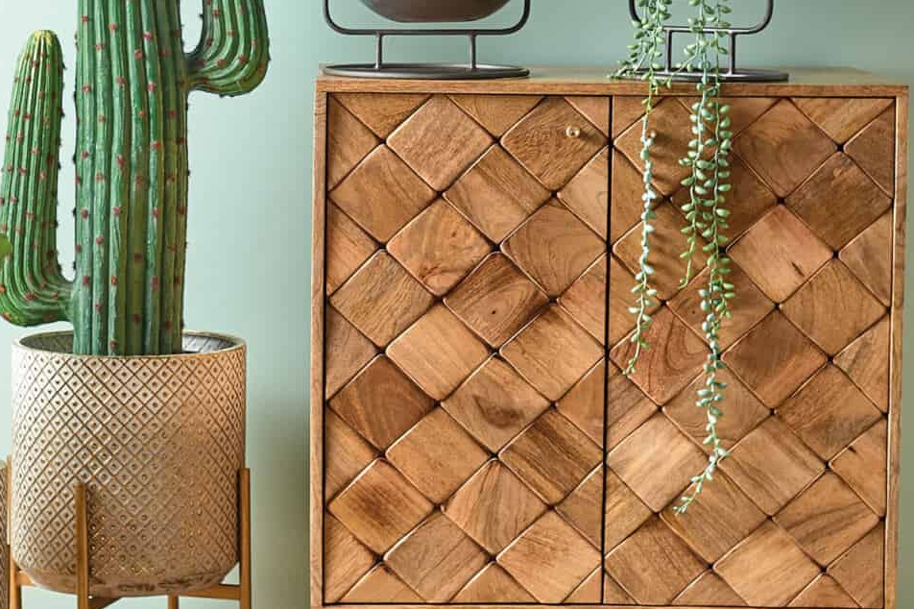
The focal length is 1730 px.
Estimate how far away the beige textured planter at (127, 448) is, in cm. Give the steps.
Endpoints: (67, 331), (67, 594)
Real span ≈ 33.3 cm
Span in the image = 594 - 331 = 263 px
Depth = focal length × real span / span in the image = 1730 × 33.3 / 263 = 219.0 cm
